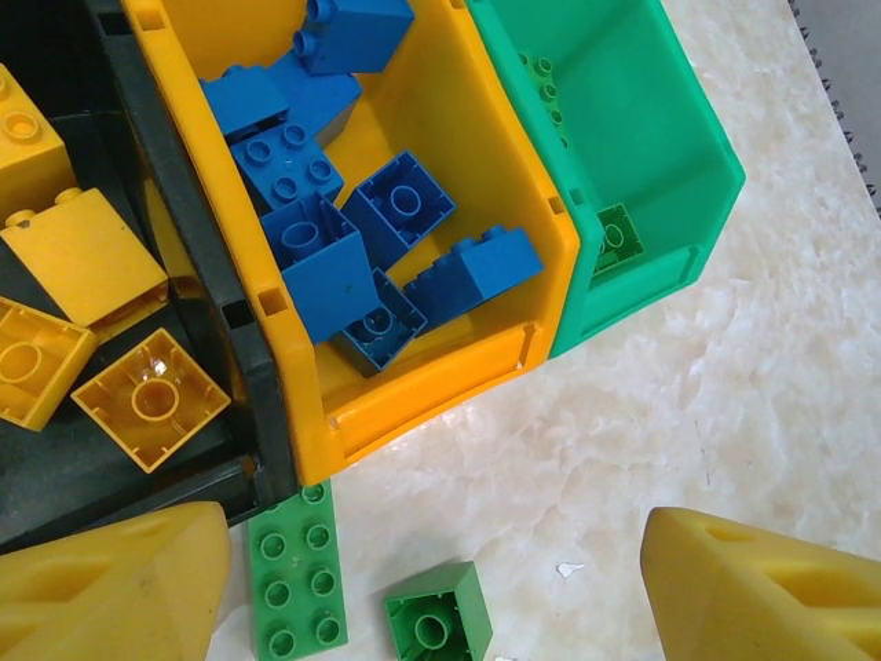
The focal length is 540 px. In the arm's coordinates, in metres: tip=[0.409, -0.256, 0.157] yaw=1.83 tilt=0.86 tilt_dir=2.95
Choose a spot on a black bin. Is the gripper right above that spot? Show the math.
Black bin: pixel (277, 441)
Where the gripper would land: (286, 515)
Gap right in the picture: about -0.013 m
Gap up in the picture: about 0.022 m
Picture right, in the arm's axes = (cos(yaw), sin(yaw)) = (cos(1.83), sin(1.83)) = (-0.256, 0.967)
Picture up, in the arm's axes = (-sin(yaw), cos(yaw)) = (-0.967, -0.256)
Move = gap right * picture right + gap up * picture up = -0.013 * (-0.256, 0.967) + 0.022 * (-0.967, -0.256) = (-0.018, -0.018) m
Goal = tip + move = (0.409, -0.256) + (-0.018, -0.018) = (0.391, -0.274) m
Distance to move = sqrt((-0.018)^2 + (-0.018)^2) = 0.025 m
Lined up (within 0.02 m)? 0.025 >= 0.02, so no
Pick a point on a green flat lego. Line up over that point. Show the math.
Green flat lego: pixel (296, 580)
Where the gripper would land: (286, 515)
Gap right in the picture: about 0.006 m
Gap up in the picture: about -0.022 m
Picture right, in the arm's axes = (cos(yaw), sin(yaw)) = (cos(1.83), sin(1.83)) = (-0.256, 0.967)
Picture up, in the arm's axes = (-sin(yaw), cos(yaw)) = (-0.967, -0.256)
Move = gap right * picture right + gap up * picture up = 0.006 * (-0.256, 0.967) + (-0.022) * (-0.967, -0.256) = (0.020, 0.011) m
Goal = tip + move = (0.409, -0.256) + (0.020, 0.011) = (0.429, -0.245) m
Distance to move = sqrt(0.020^2 + 0.011^2) = 0.023 m
Lined up before moving (within 0.02 m)? 0.023 >= 0.02, so no
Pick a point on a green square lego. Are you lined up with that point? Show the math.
Green square lego: pixel (438, 627)
Where the gripper would land: (286, 515)
Gap right in the picture: about 0.066 m
Gap up in the picture: about -0.043 m
Picture right, in the arm's axes = (cos(yaw), sin(yaw)) = (cos(1.83), sin(1.83)) = (-0.256, 0.967)
Picture up, in the arm's axes = (-sin(yaw), cos(yaw)) = (-0.967, -0.256)
Move = gap right * picture right + gap up * picture up = 0.066 * (-0.256, 0.967) + (-0.043) * (-0.967, -0.256) = (0.025, 0.075) m
Goal = tip + move = (0.409, -0.256) + (0.025, 0.075) = (0.434, -0.181) m
Distance to move = sqrt(0.025^2 + 0.075^2) = 0.079 m
Lined up (within 0.02 m)? 0.079 >= 0.02, so no
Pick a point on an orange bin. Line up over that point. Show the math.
Orange bin: pixel (441, 400)
Where the gripper would land: (286, 515)
Gap right in the picture: about 0.053 m
Gap up in the picture: about 0.044 m
Picture right, in the arm's axes = (cos(yaw), sin(yaw)) = (cos(1.83), sin(1.83)) = (-0.256, 0.967)
Picture up, in the arm's axes = (-sin(yaw), cos(yaw)) = (-0.967, -0.256)
Move = gap right * picture right + gap up * picture up = 0.053 * (-0.256, 0.967) + 0.044 * (-0.967, -0.256) = (-0.056, 0.040) m
Goal = tip + move = (0.409, -0.256) + (-0.056, 0.040) = (0.353, -0.216) m
Distance to move = sqrt((-0.056)^2 + 0.040^2) = 0.069 m
Lined up before moving (within 0.02 m)? 0.069 >= 0.02, so no
